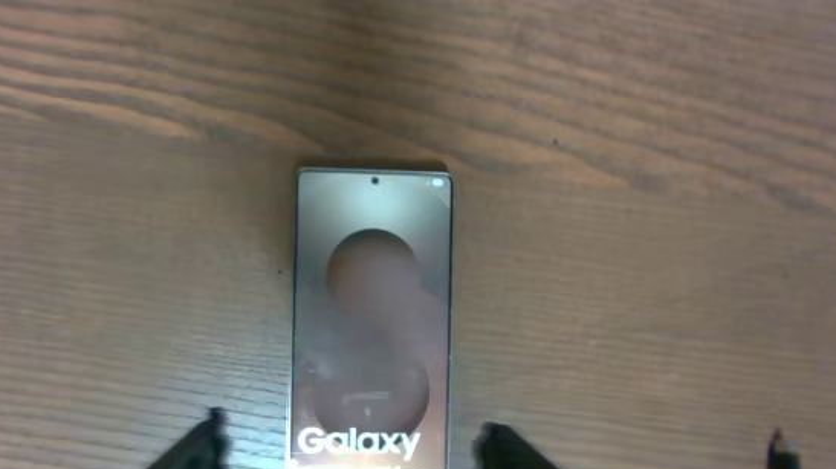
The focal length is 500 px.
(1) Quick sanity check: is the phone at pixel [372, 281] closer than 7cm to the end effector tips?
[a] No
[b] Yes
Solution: [a] No
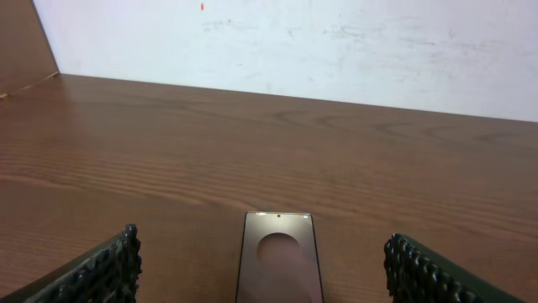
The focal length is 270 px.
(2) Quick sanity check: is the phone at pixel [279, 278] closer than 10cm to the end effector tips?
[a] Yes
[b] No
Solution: [b] No
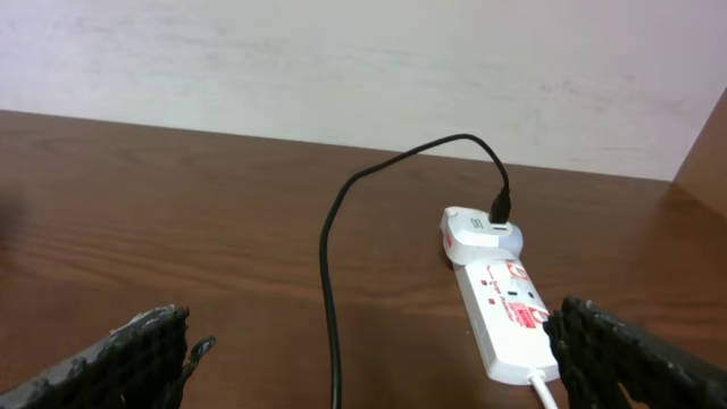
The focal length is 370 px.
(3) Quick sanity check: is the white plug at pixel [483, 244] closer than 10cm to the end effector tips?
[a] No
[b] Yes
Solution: [a] No
